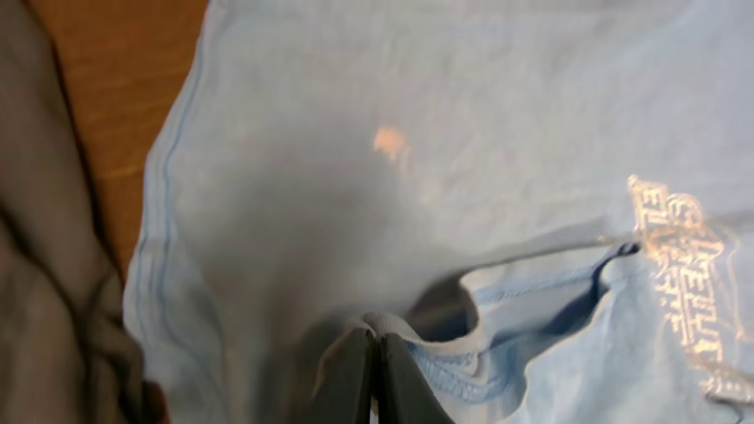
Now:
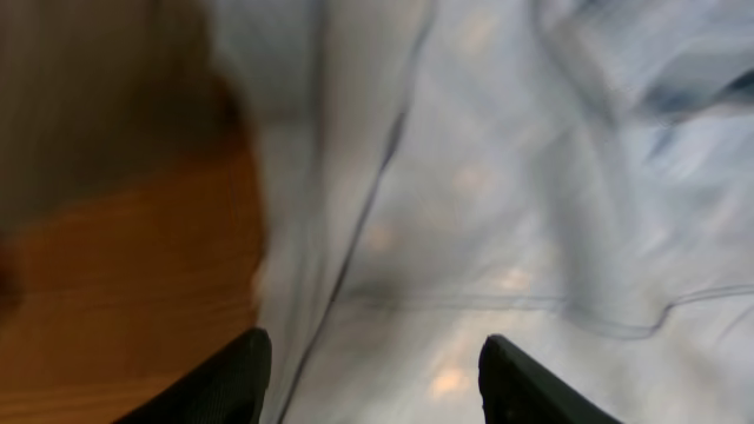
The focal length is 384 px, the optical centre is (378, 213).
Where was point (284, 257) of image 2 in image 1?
out of view
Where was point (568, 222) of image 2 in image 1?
out of view
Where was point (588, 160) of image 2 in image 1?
[472, 402]
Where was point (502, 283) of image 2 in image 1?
out of view
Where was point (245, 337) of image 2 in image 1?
on the gripper
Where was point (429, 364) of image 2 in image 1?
out of view
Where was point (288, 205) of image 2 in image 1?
out of view
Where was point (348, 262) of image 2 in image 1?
out of view
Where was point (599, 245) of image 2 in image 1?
out of view
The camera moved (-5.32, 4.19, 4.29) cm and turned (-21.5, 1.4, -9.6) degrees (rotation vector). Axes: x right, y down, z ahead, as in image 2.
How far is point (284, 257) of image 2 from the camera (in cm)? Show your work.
Match in image 1: out of view, so can't triangulate
Depth ≈ 14.9 cm
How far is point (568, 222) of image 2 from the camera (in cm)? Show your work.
Match in image 1: out of view, so can't triangulate
Depth ≈ 15.4 cm
